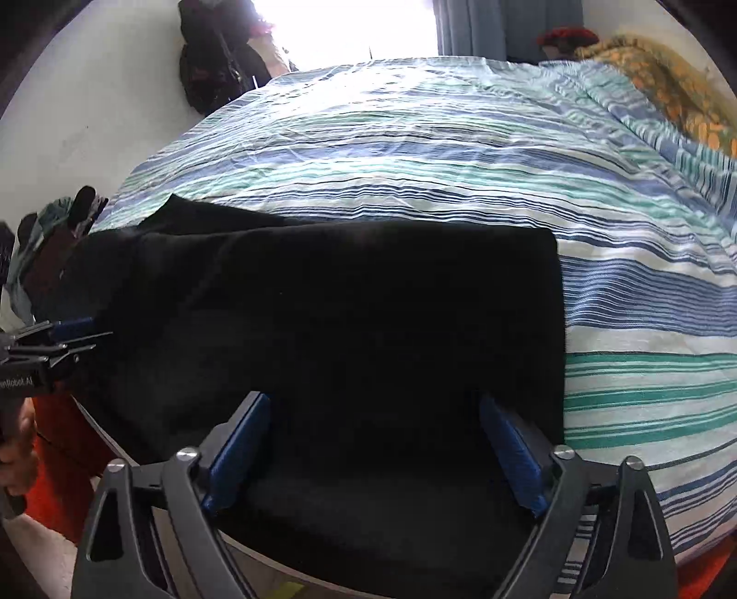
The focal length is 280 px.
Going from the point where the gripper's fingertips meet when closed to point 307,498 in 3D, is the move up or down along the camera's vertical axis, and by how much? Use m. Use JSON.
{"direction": "down", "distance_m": 0.032}

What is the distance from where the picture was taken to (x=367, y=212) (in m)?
0.185

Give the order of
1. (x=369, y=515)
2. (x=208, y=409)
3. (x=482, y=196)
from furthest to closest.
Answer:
(x=482, y=196) > (x=208, y=409) > (x=369, y=515)

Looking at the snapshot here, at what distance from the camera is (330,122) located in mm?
383

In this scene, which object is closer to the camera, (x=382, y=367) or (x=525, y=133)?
(x=382, y=367)

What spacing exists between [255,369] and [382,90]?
657 millimetres

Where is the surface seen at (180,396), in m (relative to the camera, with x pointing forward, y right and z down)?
(0.112, -0.092, 0.041)

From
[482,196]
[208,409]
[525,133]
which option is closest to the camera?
[208,409]

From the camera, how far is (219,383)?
0.115 meters

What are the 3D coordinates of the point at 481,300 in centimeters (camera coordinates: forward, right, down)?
(11.0, 4.6, -0.6)

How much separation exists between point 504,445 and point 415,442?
0.033 m

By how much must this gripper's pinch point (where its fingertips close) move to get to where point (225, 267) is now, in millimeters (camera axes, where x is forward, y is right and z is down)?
(3, -75, -60)

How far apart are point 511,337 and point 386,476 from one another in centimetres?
7.3

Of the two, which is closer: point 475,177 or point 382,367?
point 382,367

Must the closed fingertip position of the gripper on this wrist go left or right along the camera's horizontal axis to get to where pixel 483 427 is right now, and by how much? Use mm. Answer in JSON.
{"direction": "right", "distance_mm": 42}

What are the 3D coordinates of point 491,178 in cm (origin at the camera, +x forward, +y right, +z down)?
(19.3, 9.8, -10.8)

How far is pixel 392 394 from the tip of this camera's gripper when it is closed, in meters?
0.024

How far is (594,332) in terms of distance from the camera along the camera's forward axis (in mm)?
111

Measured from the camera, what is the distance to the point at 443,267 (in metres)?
0.114

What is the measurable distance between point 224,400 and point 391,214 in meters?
0.148

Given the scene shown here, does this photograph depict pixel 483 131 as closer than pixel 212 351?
No

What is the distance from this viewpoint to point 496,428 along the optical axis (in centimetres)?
8.6

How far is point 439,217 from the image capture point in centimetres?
16.9

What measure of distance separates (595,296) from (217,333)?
201mm

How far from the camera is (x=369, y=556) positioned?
0.235 feet

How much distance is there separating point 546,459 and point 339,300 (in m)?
0.098

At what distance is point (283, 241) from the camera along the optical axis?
0.430 feet
